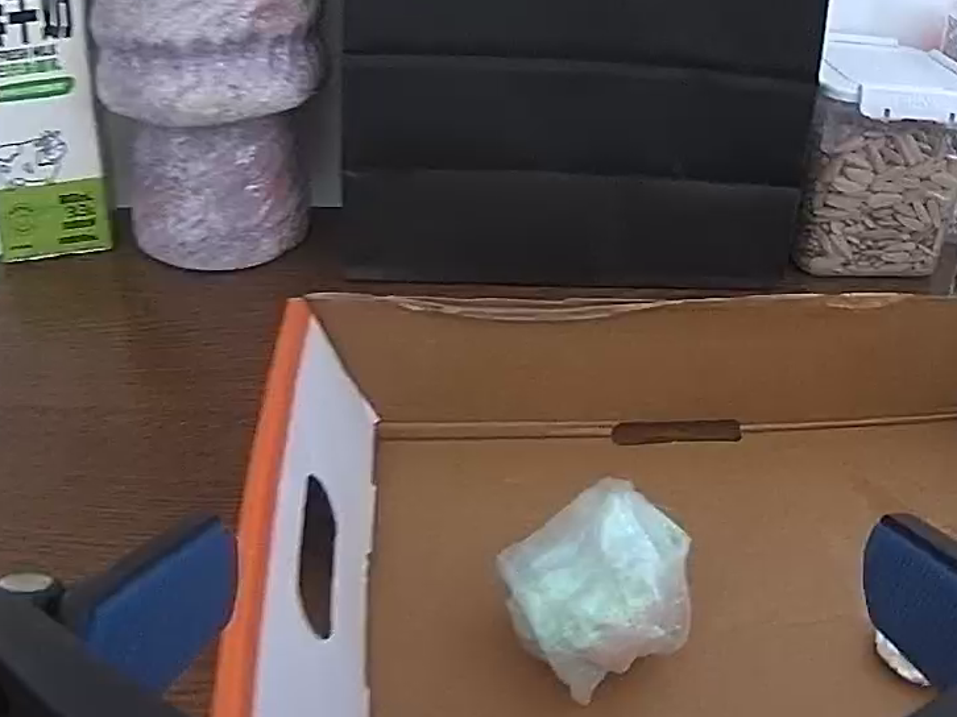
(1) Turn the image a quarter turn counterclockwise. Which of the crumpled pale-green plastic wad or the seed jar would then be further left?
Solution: the seed jar
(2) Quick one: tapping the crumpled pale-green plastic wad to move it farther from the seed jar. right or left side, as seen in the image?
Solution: right
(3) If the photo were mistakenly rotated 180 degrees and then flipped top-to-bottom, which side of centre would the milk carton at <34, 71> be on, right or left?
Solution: right
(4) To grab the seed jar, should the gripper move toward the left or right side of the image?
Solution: right
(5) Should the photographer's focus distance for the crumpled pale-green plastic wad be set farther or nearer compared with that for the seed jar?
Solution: nearer
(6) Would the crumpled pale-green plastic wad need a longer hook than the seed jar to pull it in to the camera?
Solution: no
